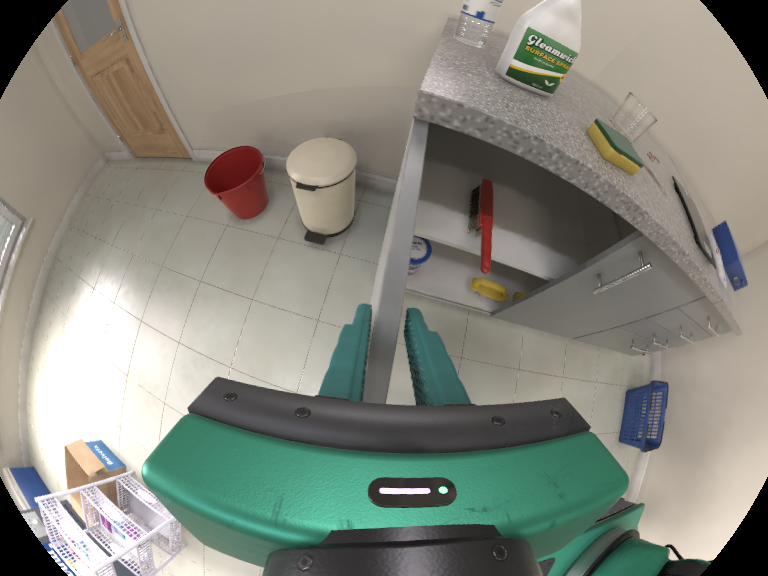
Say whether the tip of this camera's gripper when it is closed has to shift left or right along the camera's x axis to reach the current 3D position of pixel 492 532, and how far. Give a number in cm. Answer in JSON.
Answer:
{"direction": "right", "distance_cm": 1.8}

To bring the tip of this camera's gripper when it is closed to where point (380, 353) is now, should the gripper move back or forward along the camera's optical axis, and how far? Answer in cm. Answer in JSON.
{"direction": "back", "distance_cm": 3.6}

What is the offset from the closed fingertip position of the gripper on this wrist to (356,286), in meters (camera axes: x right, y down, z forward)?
(-0.116, -0.032, 0.844)

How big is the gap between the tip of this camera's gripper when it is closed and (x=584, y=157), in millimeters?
311

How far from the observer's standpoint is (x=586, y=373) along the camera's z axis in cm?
103.8

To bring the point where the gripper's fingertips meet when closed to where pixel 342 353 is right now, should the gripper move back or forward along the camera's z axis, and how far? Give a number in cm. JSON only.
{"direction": "back", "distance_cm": 8.5}

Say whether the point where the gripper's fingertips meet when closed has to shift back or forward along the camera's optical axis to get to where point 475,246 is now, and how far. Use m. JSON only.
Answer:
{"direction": "forward", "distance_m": 0.385}

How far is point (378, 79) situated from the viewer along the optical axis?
66.4 cm

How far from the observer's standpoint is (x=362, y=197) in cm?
119.3

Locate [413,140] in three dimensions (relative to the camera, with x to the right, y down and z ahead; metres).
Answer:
(0.031, -0.156, 0.241)

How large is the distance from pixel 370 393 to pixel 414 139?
24.5cm

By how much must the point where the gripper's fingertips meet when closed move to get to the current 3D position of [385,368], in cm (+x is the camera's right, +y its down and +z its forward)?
(-0.2, 2.9, -3.8)

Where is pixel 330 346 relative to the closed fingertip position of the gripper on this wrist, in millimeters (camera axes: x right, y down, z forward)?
(-210, 200, 756)

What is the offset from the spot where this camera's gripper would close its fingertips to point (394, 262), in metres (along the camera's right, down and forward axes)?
(0.005, -0.045, -0.013)

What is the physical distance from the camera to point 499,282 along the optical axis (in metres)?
0.94

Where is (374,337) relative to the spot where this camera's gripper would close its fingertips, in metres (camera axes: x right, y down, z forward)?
(-0.010, 0.008, -0.033)

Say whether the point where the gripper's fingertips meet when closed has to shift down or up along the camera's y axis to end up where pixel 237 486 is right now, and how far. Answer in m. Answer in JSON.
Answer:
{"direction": "down", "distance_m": 0.016}

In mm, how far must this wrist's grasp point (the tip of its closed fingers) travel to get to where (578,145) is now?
327
